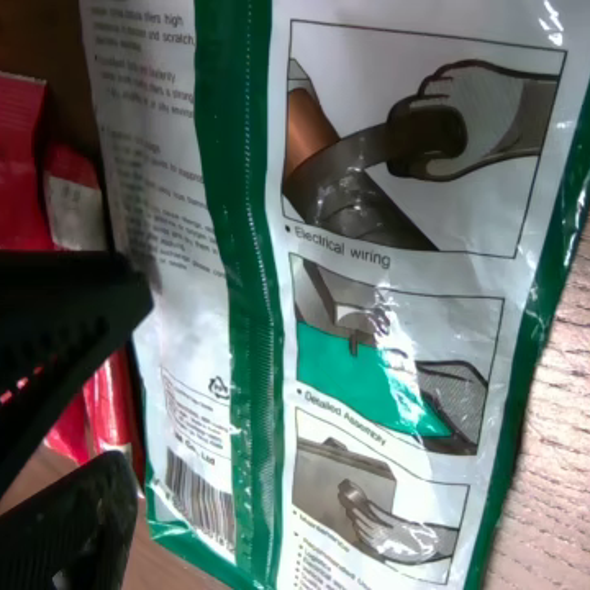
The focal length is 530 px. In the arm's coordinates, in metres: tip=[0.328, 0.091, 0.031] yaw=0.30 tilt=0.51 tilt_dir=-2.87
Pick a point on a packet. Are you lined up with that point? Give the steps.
Packet: at (348, 240)
Spot straight below the gripper: (445, 385)
Error right in the image ≈ -0.024 m
Error up in the image ≈ 0.033 m
Image right, in the arm's axes = (cos(yaw), sin(yaw)) = (cos(0.30), sin(0.30)) = (0.955, 0.296)
Image up, in the arm's axes = (-sin(yaw), cos(yaw)) = (-0.296, 0.955)
Move = error right × image right + error up × image up = -0.024 × (0.955, 0.296) + 0.033 × (-0.296, 0.955) = (-0.033, 0.024) m
Target = tip + move = (0.328, 0.091) + (-0.033, 0.024) = (0.295, 0.115) m
Length of the move = √((-0.033)² + 0.024²) = 0.041 m
Lined up (within 0.02 m)? 0.041 ≥ 0.02, so no
